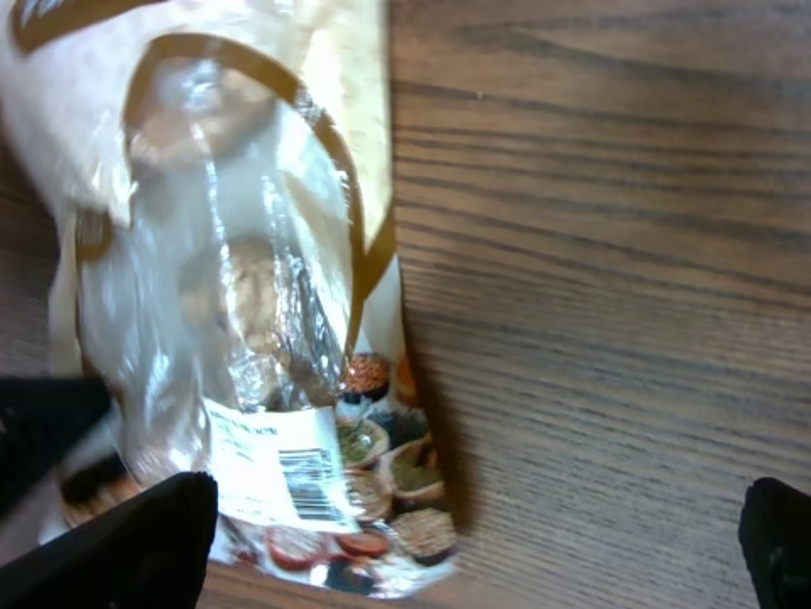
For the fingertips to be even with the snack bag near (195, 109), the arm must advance 9 centimeters.
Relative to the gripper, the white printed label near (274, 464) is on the left.
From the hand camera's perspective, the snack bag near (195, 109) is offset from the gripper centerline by 6 centimeters up.
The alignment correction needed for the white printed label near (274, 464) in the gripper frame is 6 centimeters to the left and 4 centimeters down.
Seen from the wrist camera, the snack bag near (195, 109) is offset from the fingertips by 8 centimeters to the left.
